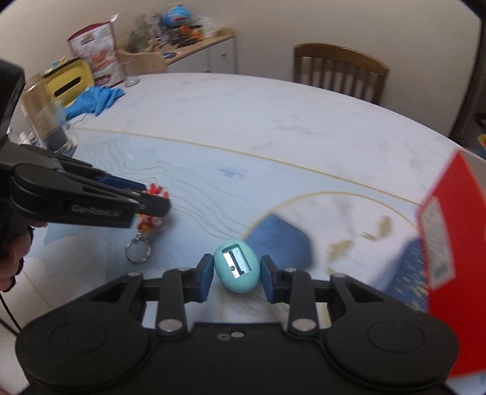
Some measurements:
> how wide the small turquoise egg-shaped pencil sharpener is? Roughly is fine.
26 millimetres.
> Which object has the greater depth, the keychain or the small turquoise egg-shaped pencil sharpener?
The keychain.
